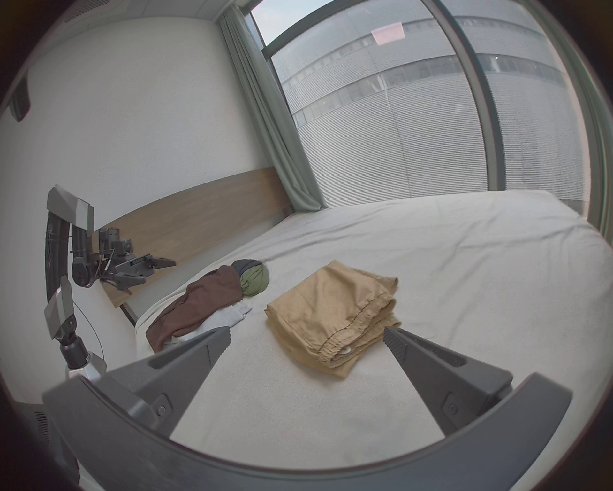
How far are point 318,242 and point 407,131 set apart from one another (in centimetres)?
96.2

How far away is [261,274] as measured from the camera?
1.877 feet

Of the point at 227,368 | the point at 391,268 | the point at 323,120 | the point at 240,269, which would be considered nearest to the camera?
the point at 227,368

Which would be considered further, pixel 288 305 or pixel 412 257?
pixel 412 257

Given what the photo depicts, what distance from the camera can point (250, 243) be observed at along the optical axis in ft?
3.40

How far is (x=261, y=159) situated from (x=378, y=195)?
101.5 centimetres

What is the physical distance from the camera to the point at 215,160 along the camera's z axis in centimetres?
101.7

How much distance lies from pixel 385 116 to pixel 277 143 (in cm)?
82.6

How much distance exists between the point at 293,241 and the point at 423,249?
569 millimetres

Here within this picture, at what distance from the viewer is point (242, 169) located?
1184mm

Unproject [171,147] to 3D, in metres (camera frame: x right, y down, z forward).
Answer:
(-0.850, -0.628, 0.774)

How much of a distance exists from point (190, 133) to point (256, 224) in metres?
0.84

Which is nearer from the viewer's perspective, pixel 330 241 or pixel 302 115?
pixel 330 241

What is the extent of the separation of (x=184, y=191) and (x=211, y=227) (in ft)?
0.91

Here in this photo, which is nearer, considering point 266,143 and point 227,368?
point 227,368

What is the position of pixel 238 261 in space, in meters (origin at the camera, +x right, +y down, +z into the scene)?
(-0.289, 0.067, 0.686)

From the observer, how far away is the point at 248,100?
109.7 cm

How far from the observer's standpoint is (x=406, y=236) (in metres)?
0.53

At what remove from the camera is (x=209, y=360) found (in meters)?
0.07

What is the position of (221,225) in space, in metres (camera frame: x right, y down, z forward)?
(-0.557, -0.138, 1.017)

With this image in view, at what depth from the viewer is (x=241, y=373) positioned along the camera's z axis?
266 millimetres

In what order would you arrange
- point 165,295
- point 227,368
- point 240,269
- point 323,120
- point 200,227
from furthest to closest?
point 323,120
point 200,227
point 165,295
point 240,269
point 227,368

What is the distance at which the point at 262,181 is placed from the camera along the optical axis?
1.28 m
